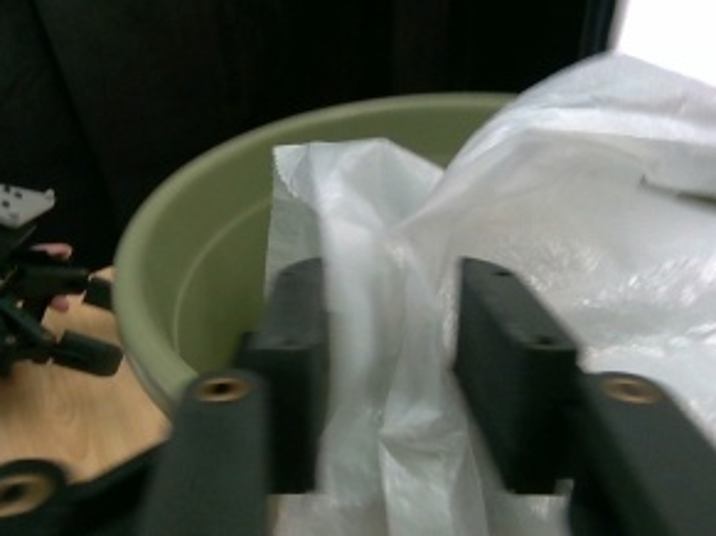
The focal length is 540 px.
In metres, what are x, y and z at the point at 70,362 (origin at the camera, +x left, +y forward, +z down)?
(0.189, 0.346, 0.062)

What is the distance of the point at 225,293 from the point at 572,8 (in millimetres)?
1381

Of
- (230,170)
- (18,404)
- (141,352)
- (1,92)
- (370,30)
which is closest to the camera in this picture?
(141,352)

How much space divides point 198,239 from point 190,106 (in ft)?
3.593

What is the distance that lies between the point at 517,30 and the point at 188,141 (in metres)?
0.890

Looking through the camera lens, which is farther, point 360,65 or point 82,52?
point 360,65

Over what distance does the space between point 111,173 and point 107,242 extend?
6.58 inches

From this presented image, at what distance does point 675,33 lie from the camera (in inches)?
60.77

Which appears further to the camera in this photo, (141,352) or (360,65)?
(360,65)

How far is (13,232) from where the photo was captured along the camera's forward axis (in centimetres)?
34.4

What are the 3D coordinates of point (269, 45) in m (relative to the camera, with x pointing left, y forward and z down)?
(0.209, 1.253, -0.523)

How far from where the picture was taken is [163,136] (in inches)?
46.88

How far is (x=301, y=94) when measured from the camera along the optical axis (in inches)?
53.76

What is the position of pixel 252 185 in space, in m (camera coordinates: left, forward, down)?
(0.047, 0.238, -0.037)

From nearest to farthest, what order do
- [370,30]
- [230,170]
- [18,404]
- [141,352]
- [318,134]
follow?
[141,352] < [230,170] < [318,134] < [18,404] < [370,30]

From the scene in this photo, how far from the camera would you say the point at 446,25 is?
4.971 feet

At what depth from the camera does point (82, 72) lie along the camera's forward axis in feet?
3.420

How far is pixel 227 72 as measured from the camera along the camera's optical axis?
1217mm

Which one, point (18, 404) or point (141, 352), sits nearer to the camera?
point (141, 352)

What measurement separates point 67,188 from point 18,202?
86.9 cm

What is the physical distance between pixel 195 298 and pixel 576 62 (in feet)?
4.616

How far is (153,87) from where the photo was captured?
3.716 feet

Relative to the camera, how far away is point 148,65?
1.107m
